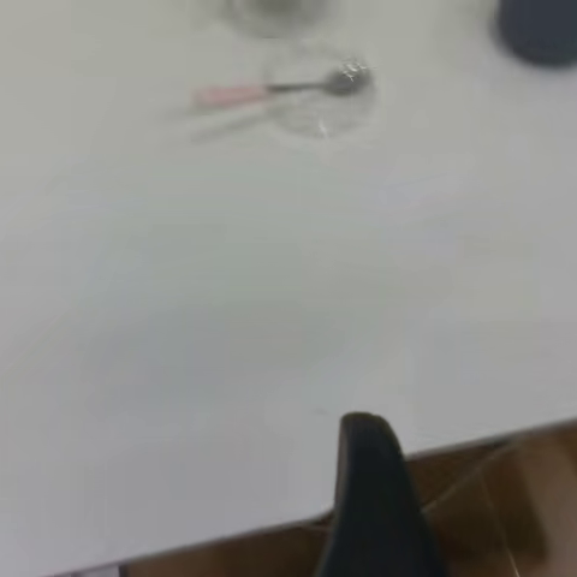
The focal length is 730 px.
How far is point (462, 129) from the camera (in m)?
0.558
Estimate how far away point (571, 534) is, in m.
1.105
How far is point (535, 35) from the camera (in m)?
0.564
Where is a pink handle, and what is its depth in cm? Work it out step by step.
Pixel: (237, 95)
Endpoints: (193, 99), (268, 94)
Apparent size = sqrt((268 - 193)^2 + (99 - 94)^2) = 75 px
Actual size ≈ 5.8 cm
Distance = focal length * actual size / apparent size = 730 * 5.8 / 75 = 56.5 cm
